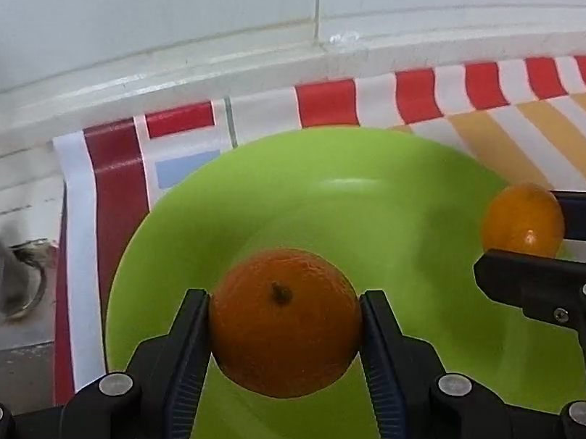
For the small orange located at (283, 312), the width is 3.7 centimeters.
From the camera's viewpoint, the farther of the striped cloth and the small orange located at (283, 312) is the striped cloth.
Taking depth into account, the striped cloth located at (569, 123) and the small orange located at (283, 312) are 31.5 centimeters apart.
